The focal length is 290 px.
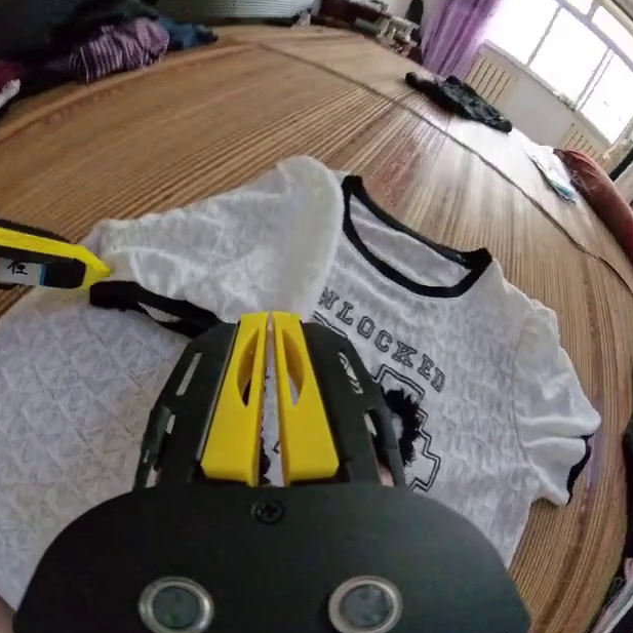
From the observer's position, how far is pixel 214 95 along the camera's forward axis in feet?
1.566

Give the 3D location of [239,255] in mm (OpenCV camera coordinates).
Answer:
(-85, -67, 306)

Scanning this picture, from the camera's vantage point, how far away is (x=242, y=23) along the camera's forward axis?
98.2 cm

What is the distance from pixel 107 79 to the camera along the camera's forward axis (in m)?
0.413

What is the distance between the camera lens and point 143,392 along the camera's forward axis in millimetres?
230

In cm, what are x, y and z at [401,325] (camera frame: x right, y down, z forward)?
(10.6, 1.3, 35.4)

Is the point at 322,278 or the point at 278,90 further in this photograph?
the point at 278,90

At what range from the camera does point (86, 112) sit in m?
0.353

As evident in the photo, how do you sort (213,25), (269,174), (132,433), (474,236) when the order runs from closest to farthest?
(132,433), (269,174), (474,236), (213,25)

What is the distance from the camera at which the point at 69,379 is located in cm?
20.6

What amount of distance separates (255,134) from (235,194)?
19.8 centimetres

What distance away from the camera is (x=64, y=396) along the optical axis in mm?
198

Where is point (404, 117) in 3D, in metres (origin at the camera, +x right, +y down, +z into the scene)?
(0.268, -0.543, 0.675)

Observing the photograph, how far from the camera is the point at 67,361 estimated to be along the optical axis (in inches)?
8.31

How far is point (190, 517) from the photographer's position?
0.045m

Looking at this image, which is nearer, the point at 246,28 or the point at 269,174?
the point at 269,174

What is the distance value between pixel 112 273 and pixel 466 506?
1.540 ft

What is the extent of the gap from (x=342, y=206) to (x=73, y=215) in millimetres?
363

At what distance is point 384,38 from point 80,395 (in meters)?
2.580

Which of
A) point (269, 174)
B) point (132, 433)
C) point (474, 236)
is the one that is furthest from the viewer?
point (474, 236)

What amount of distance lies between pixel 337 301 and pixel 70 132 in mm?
551

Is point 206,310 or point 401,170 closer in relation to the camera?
point 206,310

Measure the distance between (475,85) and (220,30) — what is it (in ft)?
13.360
